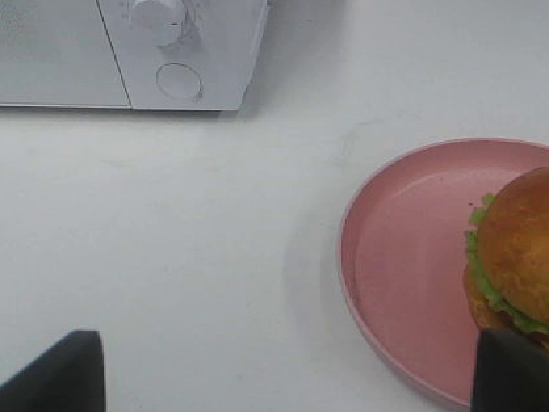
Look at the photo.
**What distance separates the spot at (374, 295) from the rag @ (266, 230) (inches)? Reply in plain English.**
No rag in view, so I can't say.

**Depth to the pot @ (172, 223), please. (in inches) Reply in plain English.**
I don't see any pot in this image.

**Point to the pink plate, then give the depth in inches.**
(394, 244), 17.5 inches

